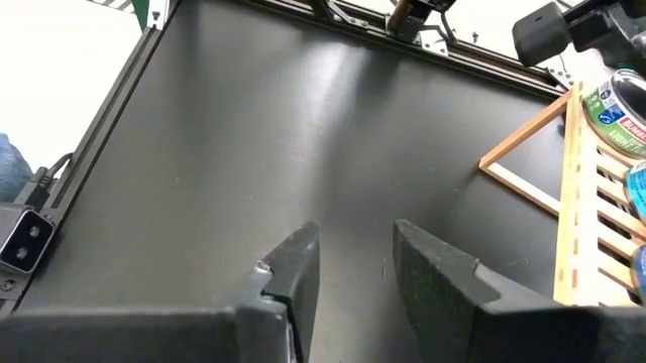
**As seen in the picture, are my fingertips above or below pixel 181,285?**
Above

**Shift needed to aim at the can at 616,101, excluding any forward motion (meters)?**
Right by 0.256 m; up by 0.020 m

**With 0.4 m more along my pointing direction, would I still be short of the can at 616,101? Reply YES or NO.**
NO

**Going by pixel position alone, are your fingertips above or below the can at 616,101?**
Below

